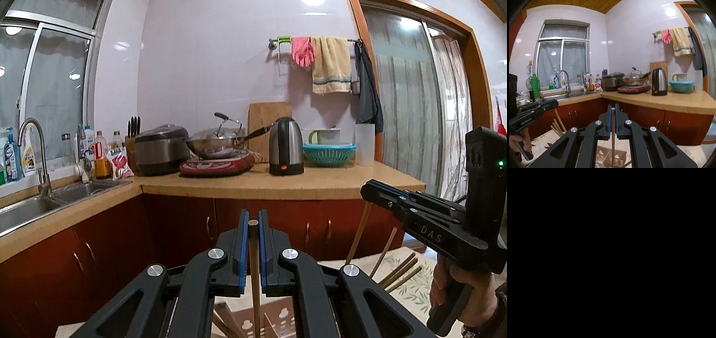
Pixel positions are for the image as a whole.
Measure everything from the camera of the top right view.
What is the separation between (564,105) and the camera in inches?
25.87

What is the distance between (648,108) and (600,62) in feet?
4.474

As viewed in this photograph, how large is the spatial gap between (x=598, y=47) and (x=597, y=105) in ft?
4.090

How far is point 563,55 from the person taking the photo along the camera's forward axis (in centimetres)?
125.0

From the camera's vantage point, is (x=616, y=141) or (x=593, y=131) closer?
(x=593, y=131)

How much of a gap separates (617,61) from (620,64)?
0.109 m

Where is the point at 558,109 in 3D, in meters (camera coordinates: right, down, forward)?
(-0.523, 0.212, 0.621)

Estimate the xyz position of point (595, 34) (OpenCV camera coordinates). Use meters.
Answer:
(-0.401, -1.182, 1.446)

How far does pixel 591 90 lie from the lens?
4.098ft

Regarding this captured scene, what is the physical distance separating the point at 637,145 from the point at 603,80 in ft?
3.469

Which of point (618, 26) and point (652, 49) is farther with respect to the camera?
point (618, 26)

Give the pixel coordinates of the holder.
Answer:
(610, 155)

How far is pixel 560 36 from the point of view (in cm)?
116.3

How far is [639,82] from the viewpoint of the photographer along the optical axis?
0.811 metres

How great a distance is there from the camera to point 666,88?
0.563 metres

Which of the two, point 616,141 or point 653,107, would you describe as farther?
point 653,107

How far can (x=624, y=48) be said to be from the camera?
50.97 inches

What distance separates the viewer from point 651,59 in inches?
37.58
